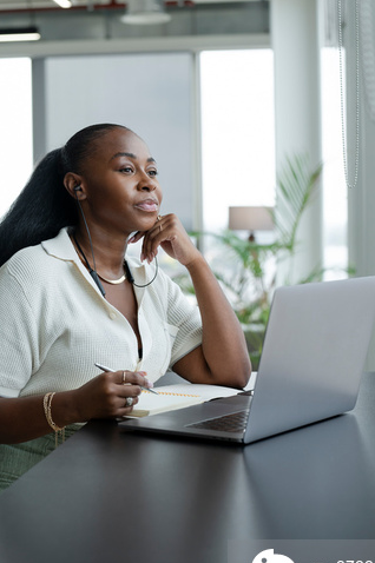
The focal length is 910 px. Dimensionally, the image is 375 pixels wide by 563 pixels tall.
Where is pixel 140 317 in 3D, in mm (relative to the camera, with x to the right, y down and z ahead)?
(-110, 85, 2142)

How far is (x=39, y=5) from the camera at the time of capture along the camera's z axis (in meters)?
10.6

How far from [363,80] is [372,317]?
66.2 inches

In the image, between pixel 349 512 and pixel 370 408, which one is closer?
pixel 349 512

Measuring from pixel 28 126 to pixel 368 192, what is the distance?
8131 mm

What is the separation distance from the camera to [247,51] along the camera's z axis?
34.2ft

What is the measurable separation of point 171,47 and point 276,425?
942 centimetres

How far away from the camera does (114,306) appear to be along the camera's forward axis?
212 cm

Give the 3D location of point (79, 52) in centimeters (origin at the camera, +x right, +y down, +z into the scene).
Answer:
(-126, -267, 1050)

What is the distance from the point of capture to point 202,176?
1056cm

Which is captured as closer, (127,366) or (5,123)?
(127,366)

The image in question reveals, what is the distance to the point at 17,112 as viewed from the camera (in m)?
10.8

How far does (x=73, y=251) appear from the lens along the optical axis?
209 cm

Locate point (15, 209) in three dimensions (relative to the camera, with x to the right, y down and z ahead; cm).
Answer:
(-43, -18, 227)

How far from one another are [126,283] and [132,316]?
101 mm

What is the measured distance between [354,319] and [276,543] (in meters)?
0.68

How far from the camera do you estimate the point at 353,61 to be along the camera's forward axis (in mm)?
3540

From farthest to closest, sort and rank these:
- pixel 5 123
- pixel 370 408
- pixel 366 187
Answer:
pixel 5 123 → pixel 366 187 → pixel 370 408

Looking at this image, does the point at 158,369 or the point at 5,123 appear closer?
the point at 158,369

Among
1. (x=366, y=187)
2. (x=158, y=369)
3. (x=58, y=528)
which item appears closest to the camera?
(x=58, y=528)

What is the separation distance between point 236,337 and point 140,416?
64 centimetres

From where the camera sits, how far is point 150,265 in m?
2.29

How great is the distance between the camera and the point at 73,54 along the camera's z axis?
34.6ft
